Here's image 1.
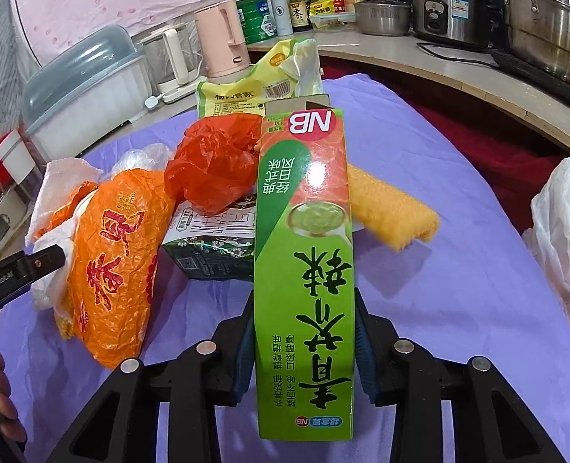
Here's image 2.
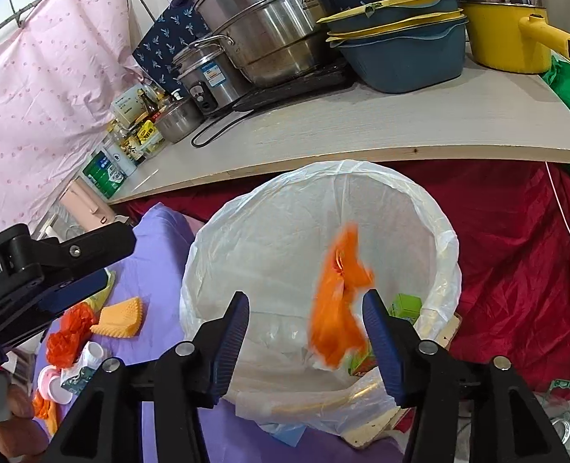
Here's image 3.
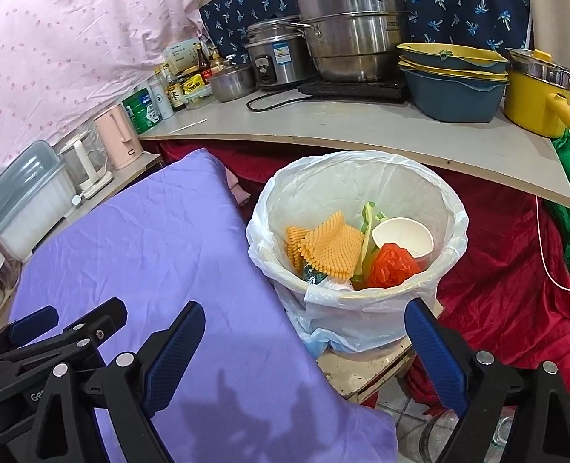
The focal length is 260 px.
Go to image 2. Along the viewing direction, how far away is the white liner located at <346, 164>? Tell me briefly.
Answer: Around 268 mm.
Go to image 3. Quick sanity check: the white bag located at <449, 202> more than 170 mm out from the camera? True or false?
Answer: True.
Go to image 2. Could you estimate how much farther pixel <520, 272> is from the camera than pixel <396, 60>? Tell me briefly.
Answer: Around 102 mm, I think.
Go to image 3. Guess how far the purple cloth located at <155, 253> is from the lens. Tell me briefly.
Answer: 375 mm from the camera.
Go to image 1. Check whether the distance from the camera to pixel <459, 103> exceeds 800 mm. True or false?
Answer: False.
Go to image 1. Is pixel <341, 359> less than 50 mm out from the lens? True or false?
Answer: False.
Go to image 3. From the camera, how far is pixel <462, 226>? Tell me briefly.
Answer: It's roughly 232 mm from the lens.
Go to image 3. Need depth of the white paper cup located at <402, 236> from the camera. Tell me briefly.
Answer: That's 301 mm.
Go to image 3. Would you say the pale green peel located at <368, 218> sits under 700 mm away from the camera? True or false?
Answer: True.
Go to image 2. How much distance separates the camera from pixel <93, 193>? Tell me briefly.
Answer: I'd say 808 mm.
